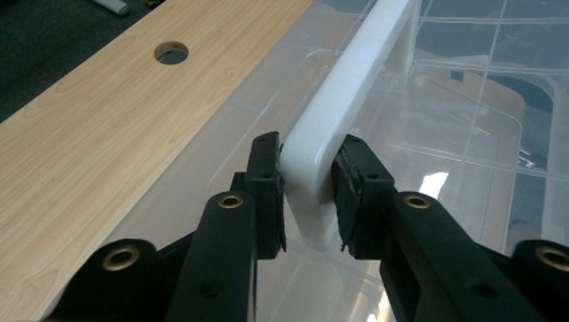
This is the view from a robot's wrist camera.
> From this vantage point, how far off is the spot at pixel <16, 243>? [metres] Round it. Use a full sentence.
The camera is separated from the spot at pixel <16, 243> by 0.29 m.
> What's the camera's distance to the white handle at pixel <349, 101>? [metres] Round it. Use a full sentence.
The z-distance from the camera to the white handle at pixel <349, 101> is 0.11 m.
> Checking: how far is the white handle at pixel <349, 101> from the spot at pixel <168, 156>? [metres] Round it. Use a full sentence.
The distance separating the white handle at pixel <349, 101> and the spot at pixel <168, 156> is roughly 0.30 m.
